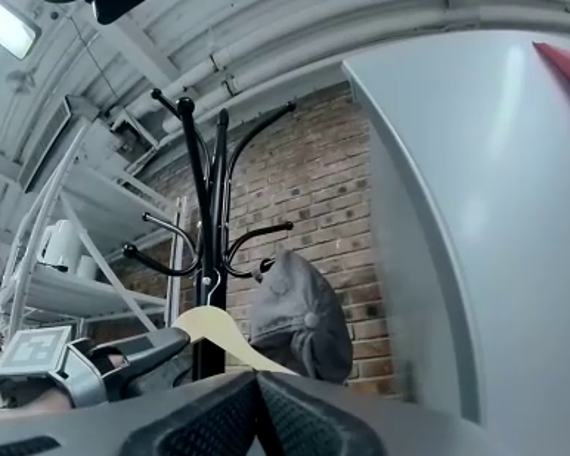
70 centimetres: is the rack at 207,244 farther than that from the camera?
no

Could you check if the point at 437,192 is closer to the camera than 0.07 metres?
no

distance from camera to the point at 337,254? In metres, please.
0.780 metres

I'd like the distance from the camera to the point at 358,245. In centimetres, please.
76.7 centimetres

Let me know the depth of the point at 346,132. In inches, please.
39.9 inches

